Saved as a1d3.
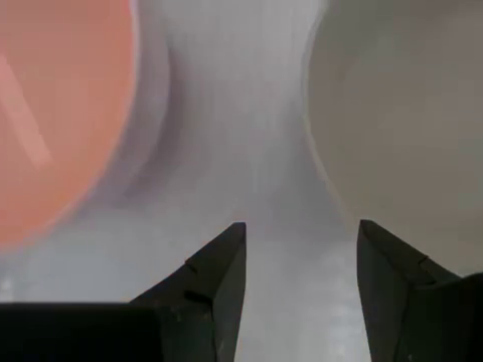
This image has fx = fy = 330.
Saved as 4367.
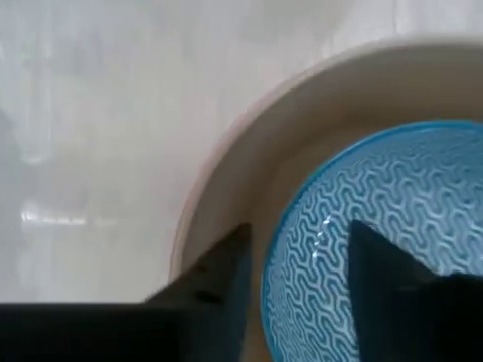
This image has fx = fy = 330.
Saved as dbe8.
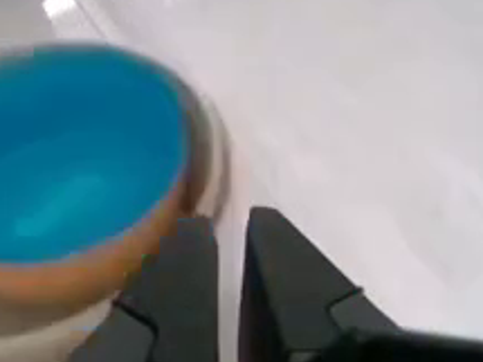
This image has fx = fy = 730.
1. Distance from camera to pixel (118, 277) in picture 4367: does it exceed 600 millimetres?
nope
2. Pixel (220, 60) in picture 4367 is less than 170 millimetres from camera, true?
nope
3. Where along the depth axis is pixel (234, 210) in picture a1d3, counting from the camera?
232 millimetres
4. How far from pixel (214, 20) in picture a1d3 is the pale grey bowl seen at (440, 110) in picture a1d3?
171 millimetres
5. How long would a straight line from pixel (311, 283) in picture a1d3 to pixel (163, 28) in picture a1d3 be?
216 millimetres
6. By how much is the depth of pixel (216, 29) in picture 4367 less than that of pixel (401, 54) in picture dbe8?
249 millimetres
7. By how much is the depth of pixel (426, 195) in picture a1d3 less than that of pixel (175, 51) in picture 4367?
45 millimetres
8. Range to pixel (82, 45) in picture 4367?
270 millimetres
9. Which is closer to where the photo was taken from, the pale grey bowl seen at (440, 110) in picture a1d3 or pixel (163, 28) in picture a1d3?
the pale grey bowl seen at (440, 110) in picture a1d3
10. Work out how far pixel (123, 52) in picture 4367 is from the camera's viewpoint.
262 millimetres
